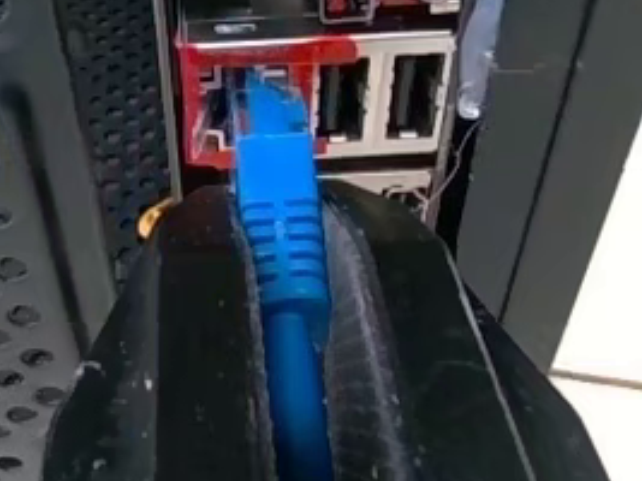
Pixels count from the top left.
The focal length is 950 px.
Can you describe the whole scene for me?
A black gripper holds a blue network cable with its clear plug up against a socket outlined in red. The socket is on a panel that also has USB ports beside it, set in a dark case with perforated metal on the left. A bright white area is visible at the right edge.
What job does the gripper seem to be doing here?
It seems to be plugging in or unplugging a blue network cable.
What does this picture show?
It shows a close-up of a black gripper holding a blue network cable at a red-outlined socket on what looks like the back of a computer.
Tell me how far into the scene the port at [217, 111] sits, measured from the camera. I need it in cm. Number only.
11.7
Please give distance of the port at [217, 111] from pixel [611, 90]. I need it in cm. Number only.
4.9
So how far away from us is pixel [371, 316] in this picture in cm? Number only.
7.1
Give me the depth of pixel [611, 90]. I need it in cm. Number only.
12.3
